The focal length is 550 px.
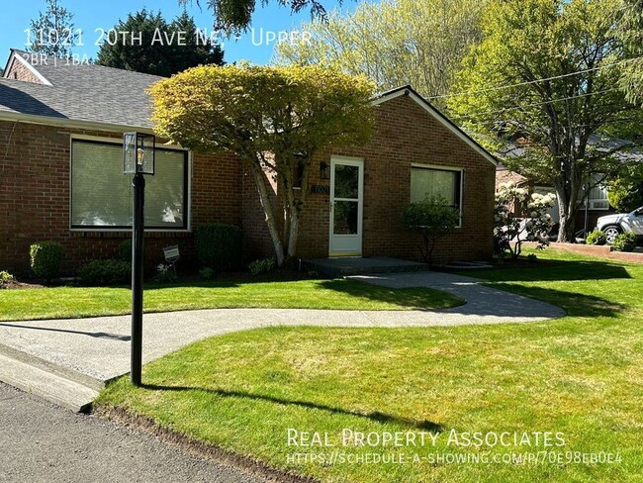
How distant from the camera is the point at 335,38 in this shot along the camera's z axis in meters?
27.2

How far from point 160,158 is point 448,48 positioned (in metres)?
19.2

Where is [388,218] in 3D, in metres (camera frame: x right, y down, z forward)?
(1.57, -0.55, 12.85)

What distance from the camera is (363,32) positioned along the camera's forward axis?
2672cm

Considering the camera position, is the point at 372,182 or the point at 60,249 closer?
the point at 60,249

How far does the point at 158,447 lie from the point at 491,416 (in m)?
2.20

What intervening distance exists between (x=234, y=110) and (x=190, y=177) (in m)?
3.11

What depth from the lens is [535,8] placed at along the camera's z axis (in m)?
17.3

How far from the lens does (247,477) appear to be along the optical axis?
311cm

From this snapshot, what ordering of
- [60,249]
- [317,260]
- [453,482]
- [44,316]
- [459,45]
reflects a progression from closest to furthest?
[453,482], [44,316], [60,249], [317,260], [459,45]

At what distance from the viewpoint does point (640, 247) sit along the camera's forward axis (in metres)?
18.7

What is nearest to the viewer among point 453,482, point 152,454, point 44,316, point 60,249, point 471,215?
point 453,482

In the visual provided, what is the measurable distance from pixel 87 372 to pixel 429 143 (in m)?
10.7

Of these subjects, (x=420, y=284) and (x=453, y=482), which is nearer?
(x=453, y=482)

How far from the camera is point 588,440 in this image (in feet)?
10.9

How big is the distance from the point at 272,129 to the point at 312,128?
107cm

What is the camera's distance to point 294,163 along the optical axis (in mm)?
10594

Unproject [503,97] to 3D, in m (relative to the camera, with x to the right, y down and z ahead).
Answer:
(6.32, -5.01, 18.98)

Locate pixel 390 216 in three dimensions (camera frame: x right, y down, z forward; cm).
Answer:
(162, -60, 1288)

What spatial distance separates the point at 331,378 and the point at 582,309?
16.8 ft

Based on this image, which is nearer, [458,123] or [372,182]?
[372,182]

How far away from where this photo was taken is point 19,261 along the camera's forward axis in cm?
1000

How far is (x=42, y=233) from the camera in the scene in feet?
33.4
